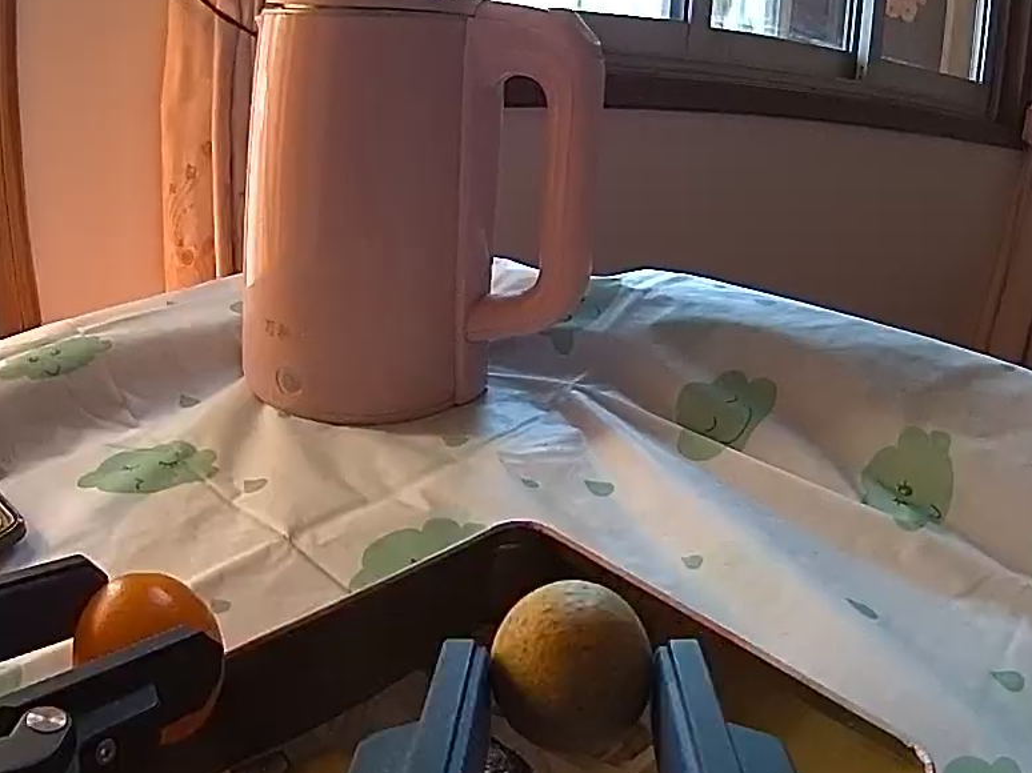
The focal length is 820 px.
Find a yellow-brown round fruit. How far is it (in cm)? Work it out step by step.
Location: (571, 643)
Endpoints: (570, 580), (570, 752)
Span in the image = 752 − 580 = 172 px
True span ≈ 2.6 cm
Distance = focal length × true span / span in the image = 820 × 2.6 / 172 = 12.4 cm
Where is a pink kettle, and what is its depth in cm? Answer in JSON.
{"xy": [371, 312], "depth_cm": 38.5}
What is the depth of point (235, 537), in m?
0.31
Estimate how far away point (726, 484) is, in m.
0.36
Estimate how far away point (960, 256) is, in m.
1.96
